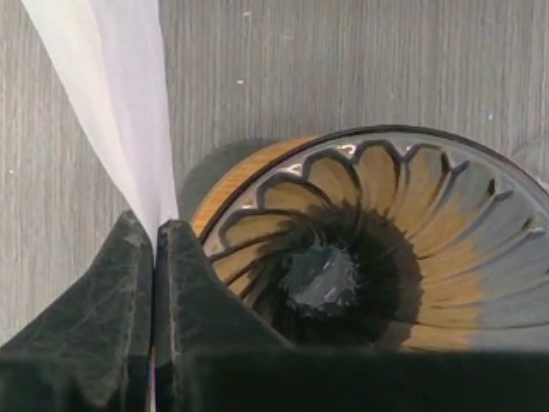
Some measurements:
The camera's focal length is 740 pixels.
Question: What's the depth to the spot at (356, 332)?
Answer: 26 cm

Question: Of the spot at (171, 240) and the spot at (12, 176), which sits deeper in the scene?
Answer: the spot at (12, 176)

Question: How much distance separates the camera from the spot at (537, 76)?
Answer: 40 cm

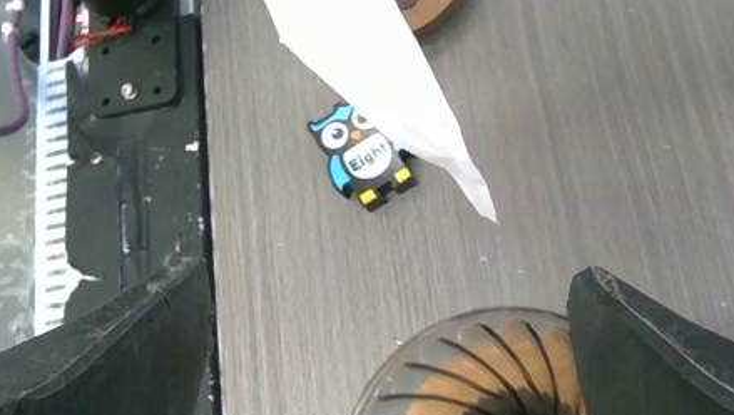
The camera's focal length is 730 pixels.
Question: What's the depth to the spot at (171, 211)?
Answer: 50 cm

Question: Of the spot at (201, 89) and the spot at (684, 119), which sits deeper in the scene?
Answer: the spot at (201, 89)

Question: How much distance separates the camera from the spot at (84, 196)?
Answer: 52 cm

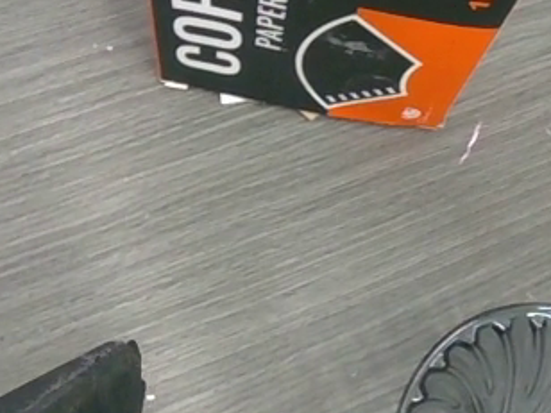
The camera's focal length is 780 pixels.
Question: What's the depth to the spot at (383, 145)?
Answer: 37 cm

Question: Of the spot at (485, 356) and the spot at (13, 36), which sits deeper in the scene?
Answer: the spot at (13, 36)

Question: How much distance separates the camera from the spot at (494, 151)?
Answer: 37 cm

